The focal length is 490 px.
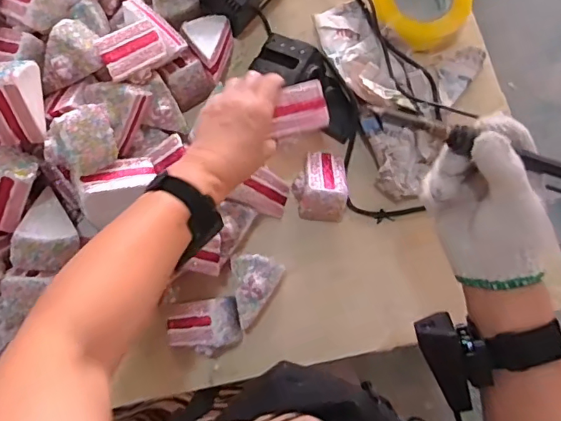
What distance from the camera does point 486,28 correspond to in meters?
1.515

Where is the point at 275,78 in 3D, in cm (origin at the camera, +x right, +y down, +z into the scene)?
(-0.6, -14.0, 51.2)

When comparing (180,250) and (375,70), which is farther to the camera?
(375,70)

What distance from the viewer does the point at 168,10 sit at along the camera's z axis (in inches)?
24.85

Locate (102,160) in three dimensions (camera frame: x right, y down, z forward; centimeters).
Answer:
(-19.1, -5.3, 50.9)

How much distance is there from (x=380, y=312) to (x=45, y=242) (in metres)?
0.410

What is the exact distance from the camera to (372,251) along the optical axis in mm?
665

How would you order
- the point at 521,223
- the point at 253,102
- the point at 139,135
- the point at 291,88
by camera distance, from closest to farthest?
the point at 521,223, the point at 253,102, the point at 291,88, the point at 139,135

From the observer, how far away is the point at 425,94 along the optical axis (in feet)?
2.188

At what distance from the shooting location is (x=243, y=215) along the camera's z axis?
604mm

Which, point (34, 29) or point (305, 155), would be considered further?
point (305, 155)

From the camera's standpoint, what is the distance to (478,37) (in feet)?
2.311

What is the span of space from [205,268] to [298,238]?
6.02 inches

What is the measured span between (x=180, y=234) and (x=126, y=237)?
0.182 feet

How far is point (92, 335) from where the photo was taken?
32.1 cm

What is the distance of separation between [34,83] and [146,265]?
0.258 metres

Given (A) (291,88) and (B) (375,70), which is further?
(B) (375,70)

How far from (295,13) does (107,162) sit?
364 millimetres

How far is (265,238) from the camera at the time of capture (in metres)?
0.669

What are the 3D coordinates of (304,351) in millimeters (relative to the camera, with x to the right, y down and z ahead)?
(27, 175, 659)

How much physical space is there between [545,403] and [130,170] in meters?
0.423

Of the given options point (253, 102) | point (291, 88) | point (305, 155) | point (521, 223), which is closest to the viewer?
point (521, 223)

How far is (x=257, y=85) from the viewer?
49.5cm
